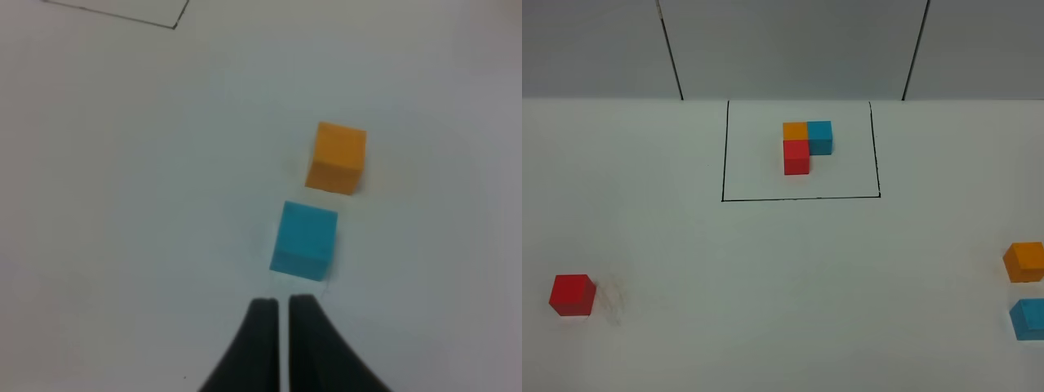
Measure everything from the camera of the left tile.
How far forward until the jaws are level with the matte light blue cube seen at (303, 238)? about 21.1 centimeters
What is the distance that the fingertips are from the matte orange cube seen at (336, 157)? about 27.8 centimeters
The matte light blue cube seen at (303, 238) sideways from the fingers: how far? right: 2.8 centimeters
